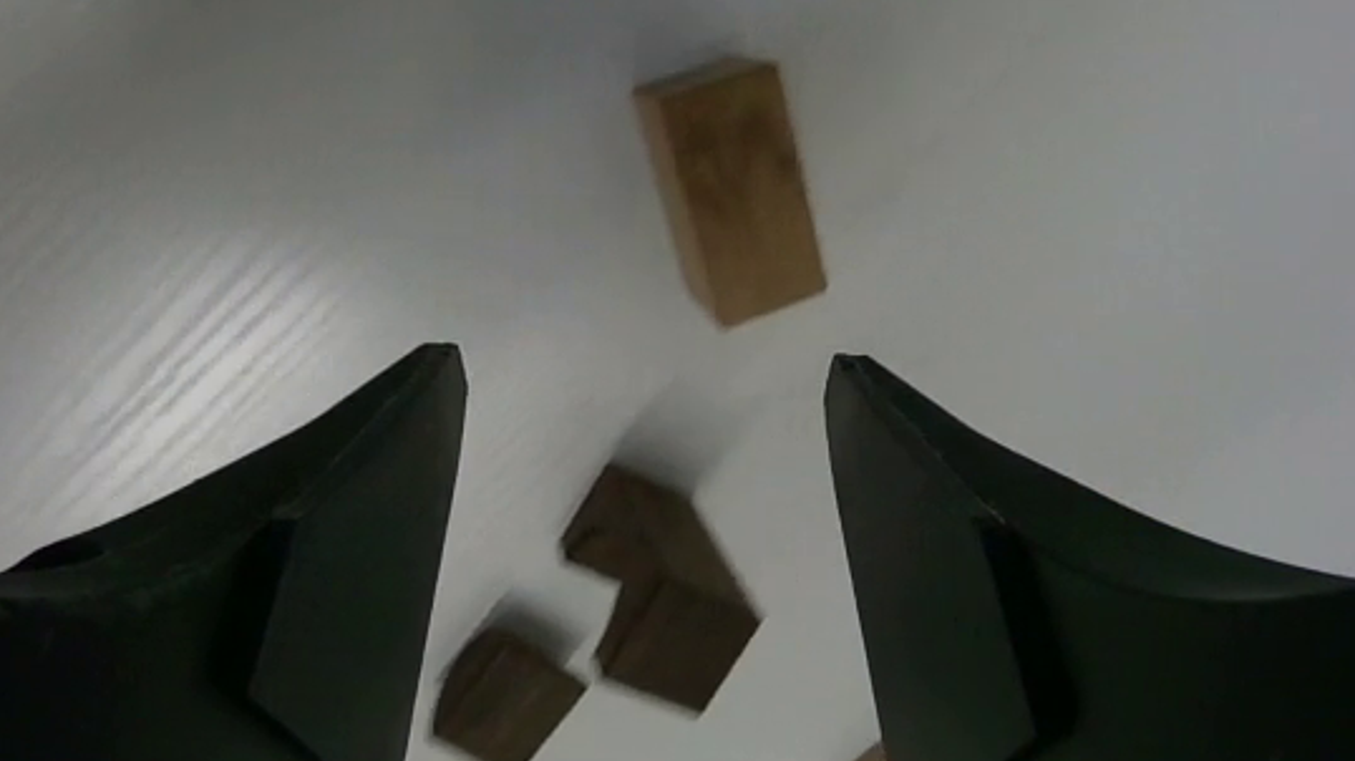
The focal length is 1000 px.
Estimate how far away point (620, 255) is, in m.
0.262
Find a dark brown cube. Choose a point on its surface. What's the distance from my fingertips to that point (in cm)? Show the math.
Where the fingertips would meet: at (634, 391), depth ≈ 14.9 cm
Dark brown cube: at (510, 699), depth ≈ 26.8 cm
Forward = object depth − fingertip depth = 26.8 − 14.9 = 11.9 cm
Right of the fingertips ≈ -3.6 cm
Down from the fingertips ≈ 10.1 cm
Distance = √(forward² + right² + down²) = √(11.9² + (-3.6)² + 10.1²) = 16.0 cm
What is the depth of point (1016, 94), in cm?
27.9
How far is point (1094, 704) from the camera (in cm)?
6.5
